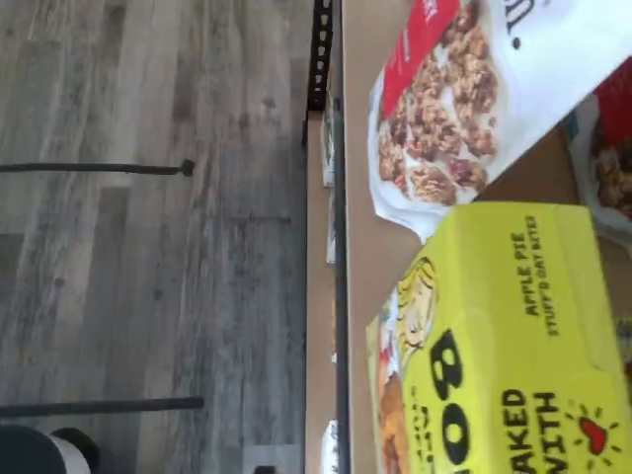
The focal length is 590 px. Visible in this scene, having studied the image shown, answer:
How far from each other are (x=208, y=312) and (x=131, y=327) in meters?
0.14

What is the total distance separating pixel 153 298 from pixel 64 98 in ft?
1.64

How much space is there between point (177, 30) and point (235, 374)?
0.79m

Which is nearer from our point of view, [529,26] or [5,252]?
[529,26]

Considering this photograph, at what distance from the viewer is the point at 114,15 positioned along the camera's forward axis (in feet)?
4.44

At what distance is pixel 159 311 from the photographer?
106.7cm

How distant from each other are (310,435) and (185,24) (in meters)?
0.95

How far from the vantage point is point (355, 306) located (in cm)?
34.1

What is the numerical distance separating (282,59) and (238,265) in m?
0.50

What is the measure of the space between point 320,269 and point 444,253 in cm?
84.7

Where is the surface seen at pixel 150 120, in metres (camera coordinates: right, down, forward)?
(-0.360, -0.262, 1.238)

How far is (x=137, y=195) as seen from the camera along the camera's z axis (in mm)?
1164

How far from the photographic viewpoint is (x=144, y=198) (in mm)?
1161

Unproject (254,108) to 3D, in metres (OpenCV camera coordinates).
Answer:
(-0.149, -0.296, 1.265)

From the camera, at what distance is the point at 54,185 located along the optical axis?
1167 millimetres

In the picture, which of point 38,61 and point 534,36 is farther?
point 38,61

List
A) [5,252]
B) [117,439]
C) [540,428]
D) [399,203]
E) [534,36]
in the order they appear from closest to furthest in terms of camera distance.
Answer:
[540,428] < [534,36] < [399,203] < [117,439] < [5,252]

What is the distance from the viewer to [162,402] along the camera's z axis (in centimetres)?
100.3

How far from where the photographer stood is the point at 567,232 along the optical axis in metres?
0.20

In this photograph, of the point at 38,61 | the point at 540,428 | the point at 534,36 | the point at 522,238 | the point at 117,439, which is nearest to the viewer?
the point at 540,428

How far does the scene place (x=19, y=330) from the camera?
1041 mm

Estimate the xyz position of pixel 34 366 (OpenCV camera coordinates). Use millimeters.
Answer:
(-492, 202, 1017)

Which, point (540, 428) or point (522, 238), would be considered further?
point (522, 238)
